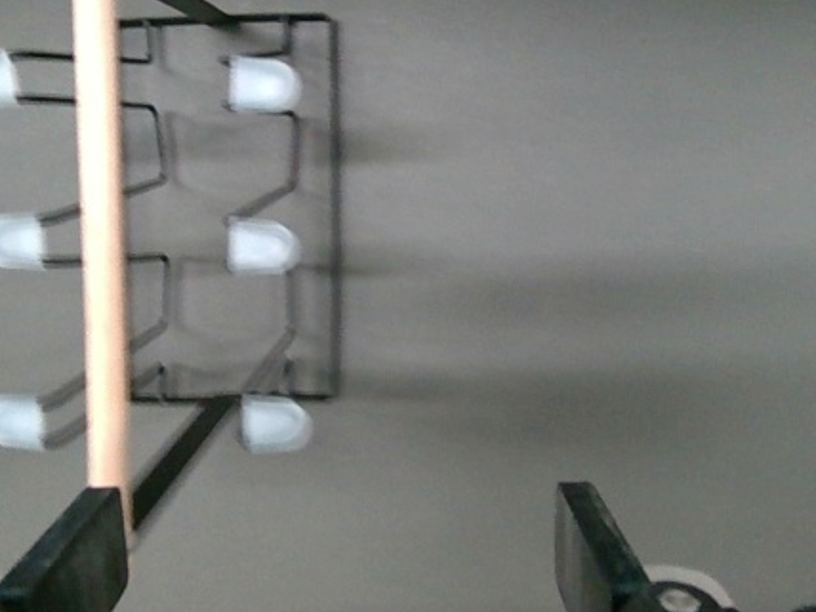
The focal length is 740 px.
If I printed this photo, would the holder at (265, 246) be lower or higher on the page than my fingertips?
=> In the photo, the holder at (265, 246) appears higher than the fingertips.
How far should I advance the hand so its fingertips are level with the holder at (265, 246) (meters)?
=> Approx. 0.13 m.
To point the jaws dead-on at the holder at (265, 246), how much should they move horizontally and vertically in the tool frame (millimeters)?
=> Move 38 mm to the left and 54 mm up.
